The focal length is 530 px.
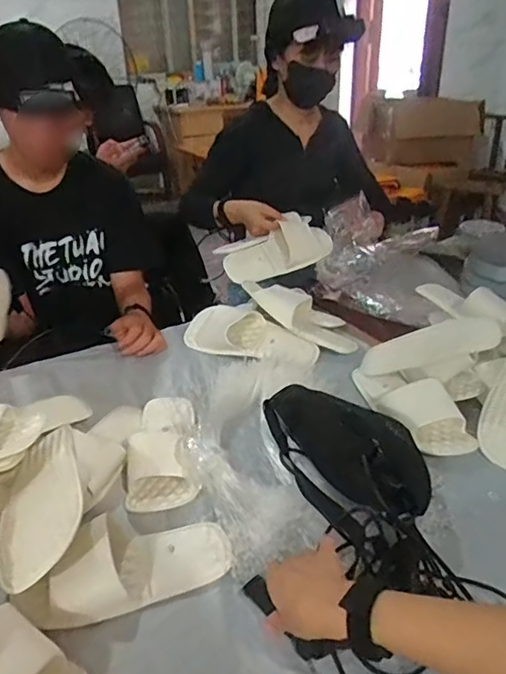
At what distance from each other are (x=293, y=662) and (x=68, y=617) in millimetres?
230

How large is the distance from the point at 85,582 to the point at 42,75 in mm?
922

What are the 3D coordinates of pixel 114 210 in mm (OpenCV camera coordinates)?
(-359, -330, 1368)

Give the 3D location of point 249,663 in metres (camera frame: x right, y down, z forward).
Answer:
(-0.003, 0.316, 0.509)

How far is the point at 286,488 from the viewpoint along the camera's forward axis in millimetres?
672

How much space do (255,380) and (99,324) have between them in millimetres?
606

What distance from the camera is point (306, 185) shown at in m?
1.51

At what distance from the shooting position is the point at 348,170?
1503mm

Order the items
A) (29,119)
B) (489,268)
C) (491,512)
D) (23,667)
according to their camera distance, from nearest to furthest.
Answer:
(23,667)
(491,512)
(29,119)
(489,268)

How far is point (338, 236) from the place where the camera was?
127.8 centimetres

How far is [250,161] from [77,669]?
1.38 meters

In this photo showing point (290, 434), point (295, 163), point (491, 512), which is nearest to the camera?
point (491, 512)

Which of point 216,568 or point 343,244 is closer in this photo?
point 216,568

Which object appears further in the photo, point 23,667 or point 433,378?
point 433,378

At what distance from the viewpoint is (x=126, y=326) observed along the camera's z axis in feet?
3.39

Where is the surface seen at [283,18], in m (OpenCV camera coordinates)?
(0.075, -0.768, 1.269)

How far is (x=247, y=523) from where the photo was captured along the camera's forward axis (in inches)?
24.49

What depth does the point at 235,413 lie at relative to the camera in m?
0.85

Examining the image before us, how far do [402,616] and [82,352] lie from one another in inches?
32.60

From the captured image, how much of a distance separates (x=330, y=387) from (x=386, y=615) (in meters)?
0.53

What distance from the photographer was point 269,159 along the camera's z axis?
60.30 inches

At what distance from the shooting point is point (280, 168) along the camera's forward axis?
60.13 inches

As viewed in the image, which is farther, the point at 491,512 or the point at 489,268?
the point at 489,268
